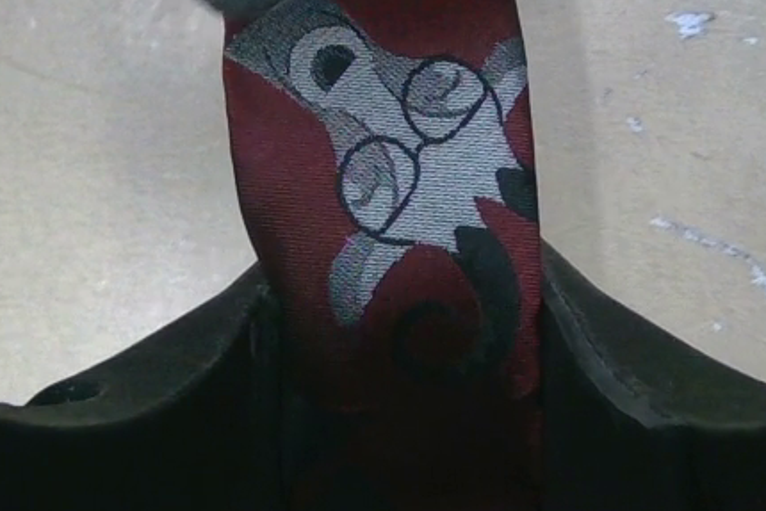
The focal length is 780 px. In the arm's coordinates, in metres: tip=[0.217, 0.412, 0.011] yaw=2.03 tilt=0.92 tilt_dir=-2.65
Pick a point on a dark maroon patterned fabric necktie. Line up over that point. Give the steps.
Dark maroon patterned fabric necktie: at (374, 72)
Spot straight below the gripper: (410, 244)
Error right in the picture: about -0.003 m
Error up in the picture: about 0.028 m
Picture right, in the arm's axes = (cos(yaw), sin(yaw)) = (cos(2.03), sin(2.03)) = (-0.443, 0.896)
Picture up, in the arm's axes = (-sin(yaw), cos(yaw)) = (-0.896, -0.443)
Move = error right * picture right + error up * picture up = -0.003 * (-0.443, 0.896) + 0.028 * (-0.896, -0.443) = (-0.024, -0.015) m
New position = tip + move = (0.217, 0.412) + (-0.024, -0.015) = (0.193, 0.397) m
Length of the move = sqrt((-0.024)^2 + (-0.015)^2) = 0.028 m
Already lined up (within 0.02 m)? 0.028 >= 0.02, so no
